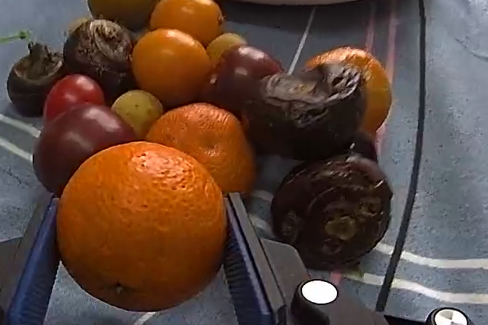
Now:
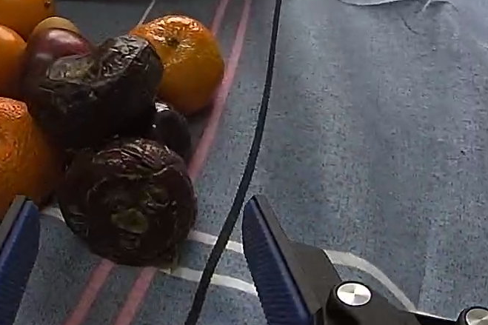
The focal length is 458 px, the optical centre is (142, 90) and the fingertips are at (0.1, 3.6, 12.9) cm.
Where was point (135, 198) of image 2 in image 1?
[352, 207]
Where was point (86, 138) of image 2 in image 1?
[296, 151]
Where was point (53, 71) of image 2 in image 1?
[278, 86]
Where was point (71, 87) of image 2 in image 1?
[304, 104]
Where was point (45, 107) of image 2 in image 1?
[273, 120]
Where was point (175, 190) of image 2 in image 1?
[384, 202]
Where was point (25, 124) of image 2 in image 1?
[238, 133]
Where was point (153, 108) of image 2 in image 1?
[356, 129]
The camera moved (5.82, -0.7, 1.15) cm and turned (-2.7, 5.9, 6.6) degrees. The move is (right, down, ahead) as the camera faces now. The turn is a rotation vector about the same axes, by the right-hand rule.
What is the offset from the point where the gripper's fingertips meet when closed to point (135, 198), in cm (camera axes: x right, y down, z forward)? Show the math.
Same point in image 1: (352, 207)
Lens distortion: too large to triangulate
Depth ≈ 12.7 cm
Right of the camera = (x - centre x) * depth / focal length = (135 - 142) * 12.7 / 458 = -0.2 cm
Down from the camera = (y - centre y) * depth / focal length = (198 - 90) * 12.7 / 458 = 3.0 cm
Offset = (right, down, depth) - fingertips = (-0.2, 3.0, 12.7) - (0.1, 3.6, 12.9) = (-0.3, -0.6, -0.2) cm
Between the fingers? yes
